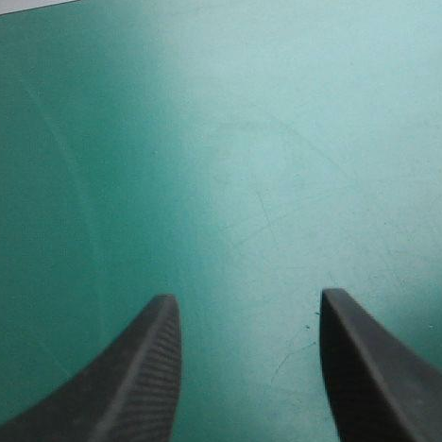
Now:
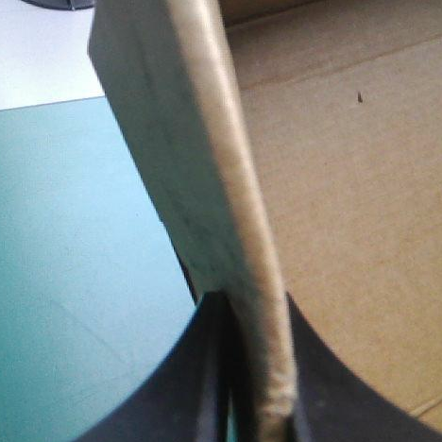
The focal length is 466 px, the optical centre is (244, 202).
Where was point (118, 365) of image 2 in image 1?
[365, 183]
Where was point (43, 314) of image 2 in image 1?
[304, 141]
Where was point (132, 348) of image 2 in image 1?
[376, 172]
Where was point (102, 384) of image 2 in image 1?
[354, 195]
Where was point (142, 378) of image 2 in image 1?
[385, 194]
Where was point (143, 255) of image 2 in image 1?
[380, 101]
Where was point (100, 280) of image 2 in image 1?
[345, 119]
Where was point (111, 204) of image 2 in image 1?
[350, 57]
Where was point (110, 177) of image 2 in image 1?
[347, 33]
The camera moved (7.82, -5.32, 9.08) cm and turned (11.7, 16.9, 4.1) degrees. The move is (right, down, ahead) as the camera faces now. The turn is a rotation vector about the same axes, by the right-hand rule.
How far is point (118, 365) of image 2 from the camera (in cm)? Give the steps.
In image 1: (365, 183)
Lens distortion: small
Corrected for the turn = (365, 183) rotated by (-11.7, -16.9, -4.1) degrees = (227, 275)
Disparity in x = 227 − 118 = 109 px
Pixels from centre = 227 − 244 = -17 px
Depth = (focal length × move right − pixels from centre × move ahead) ÷ disparity = (466 × 7.82 − (-17) × 9.08) ÷ 109 = (3644.12 − (-154.36)) ÷ 109 = 3798.48 ÷ 109 = 34.8 cm
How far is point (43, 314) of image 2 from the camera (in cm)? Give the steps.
In image 1: (304, 141)
Lens distortion: small
Corrected for the turn = (304, 141) rotated by (-11.7, -16.9, -4.1) degrees = (164, 238)
Disparity in x = 164 − 43 = 121 px
Pixels from centre = 164 − 244 = -80 px
Depth = (focal length × move right − pixels from centre × move ahead) ÷ disparity = (466 × 7.82 − (-80) × 9.08) ÷ 121 = (3644.12 − (-726.4)) ÷ 121 = 4370.52 ÷ 121 = 36.1 cm
